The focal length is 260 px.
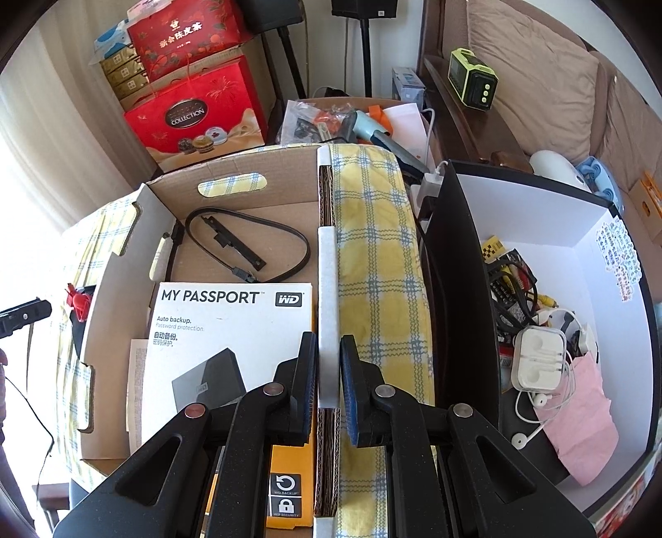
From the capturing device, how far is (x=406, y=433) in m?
0.059

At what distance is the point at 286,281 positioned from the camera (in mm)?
190

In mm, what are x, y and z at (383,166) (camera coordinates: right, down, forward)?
(60, -112, 240)

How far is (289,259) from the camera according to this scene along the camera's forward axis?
0.199 m

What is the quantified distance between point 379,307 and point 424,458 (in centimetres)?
12.9

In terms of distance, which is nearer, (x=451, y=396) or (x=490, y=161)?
(x=451, y=396)

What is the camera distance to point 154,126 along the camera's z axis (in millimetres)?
444

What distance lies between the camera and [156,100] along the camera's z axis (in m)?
0.384

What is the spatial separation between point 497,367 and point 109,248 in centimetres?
41.2

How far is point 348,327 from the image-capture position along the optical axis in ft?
0.561

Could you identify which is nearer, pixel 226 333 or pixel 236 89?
pixel 226 333

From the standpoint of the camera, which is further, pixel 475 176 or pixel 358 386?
pixel 475 176

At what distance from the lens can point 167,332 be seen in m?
0.128

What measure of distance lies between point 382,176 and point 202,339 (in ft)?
0.694

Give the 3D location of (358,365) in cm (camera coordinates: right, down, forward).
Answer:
(1.3, 3.5, 9.4)

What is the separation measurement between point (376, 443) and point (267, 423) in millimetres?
34

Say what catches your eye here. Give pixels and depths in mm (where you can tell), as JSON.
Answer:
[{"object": "black-and-white bin", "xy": [579, 289]}, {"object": "cardboard box", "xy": [232, 206], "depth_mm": 226}, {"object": "black cable", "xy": [308, 250]}]

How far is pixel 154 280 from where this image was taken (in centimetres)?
20.3
